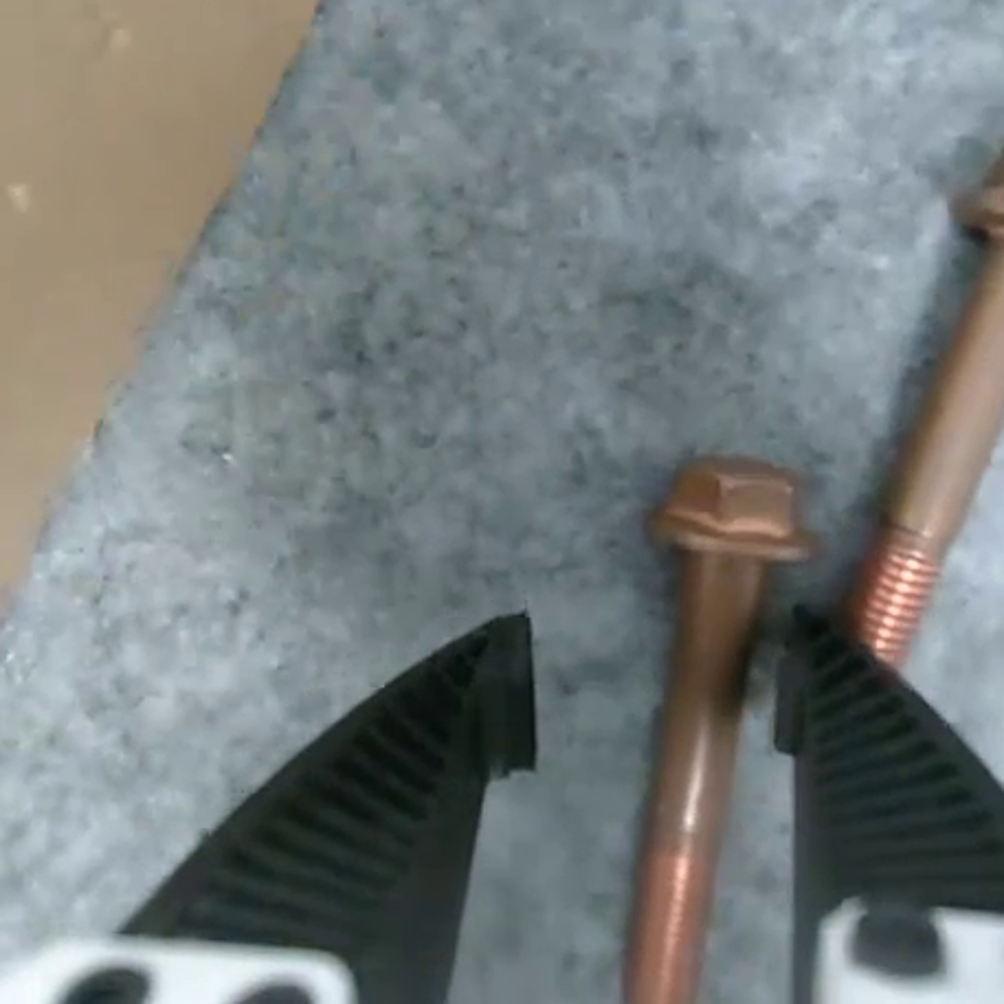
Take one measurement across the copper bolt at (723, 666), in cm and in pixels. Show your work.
Physical span: about 6.1 cm
Edge pixels: (709, 917), (735, 461)
Span in pixels = sqrt((735 - 709)^2 + (917 - 461)^2) = 457 px
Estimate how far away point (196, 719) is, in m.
0.133
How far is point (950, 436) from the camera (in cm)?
11.7
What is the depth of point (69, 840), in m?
0.135
